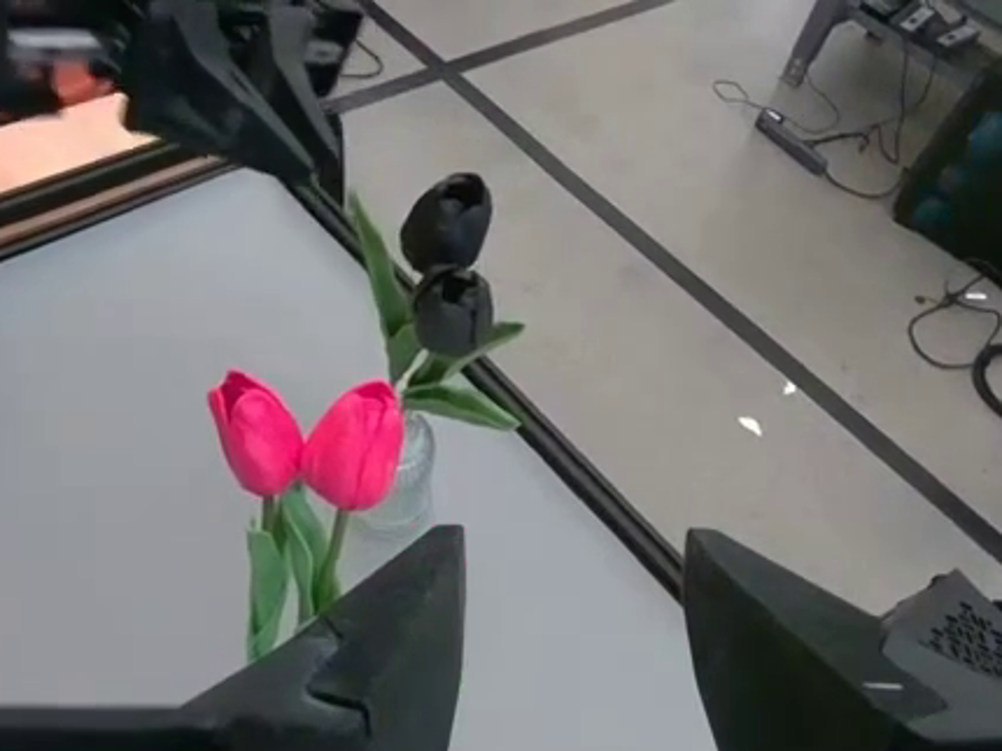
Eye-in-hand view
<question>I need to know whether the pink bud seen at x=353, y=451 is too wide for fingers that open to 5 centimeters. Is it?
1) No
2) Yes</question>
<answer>1</answer>
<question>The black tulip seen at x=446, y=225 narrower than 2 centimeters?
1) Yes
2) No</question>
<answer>2</answer>
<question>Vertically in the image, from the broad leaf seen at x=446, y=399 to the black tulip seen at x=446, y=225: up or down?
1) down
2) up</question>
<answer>2</answer>
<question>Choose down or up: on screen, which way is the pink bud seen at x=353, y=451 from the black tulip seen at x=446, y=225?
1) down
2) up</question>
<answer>1</answer>
